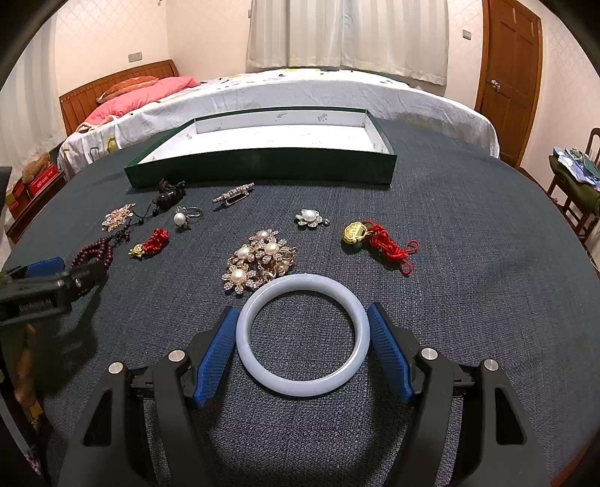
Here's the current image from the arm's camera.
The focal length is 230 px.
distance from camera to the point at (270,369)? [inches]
4.0
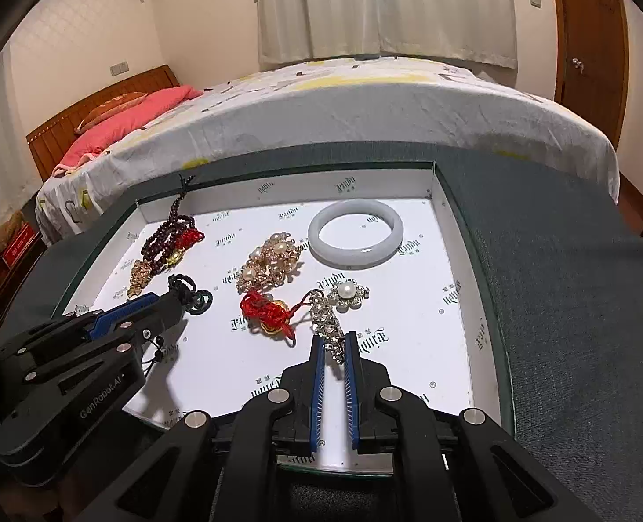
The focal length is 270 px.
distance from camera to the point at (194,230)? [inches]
8.9
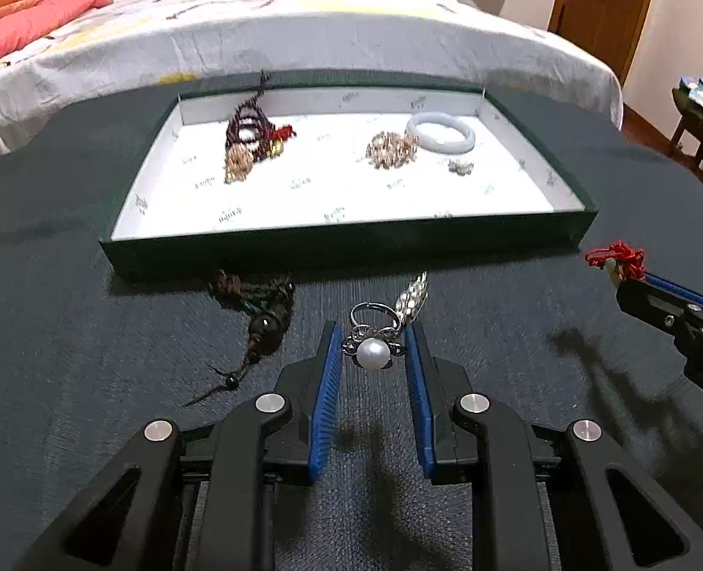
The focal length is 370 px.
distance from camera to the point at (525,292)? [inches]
8.3
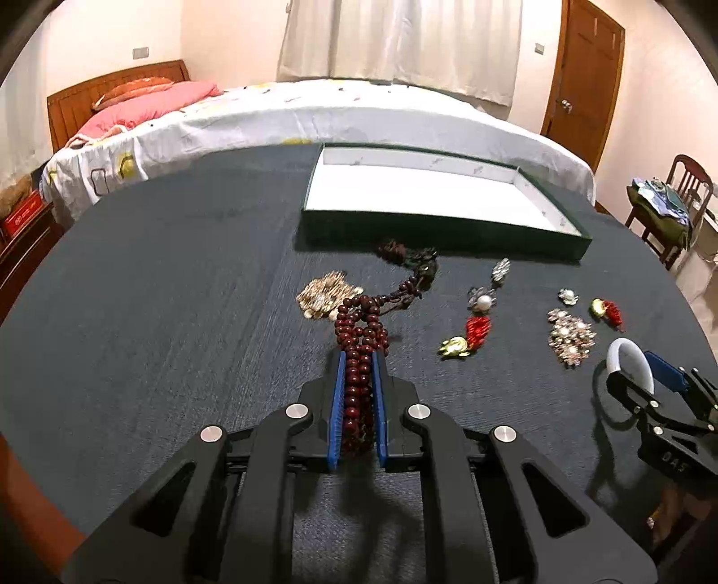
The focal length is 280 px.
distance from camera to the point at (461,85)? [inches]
55.5
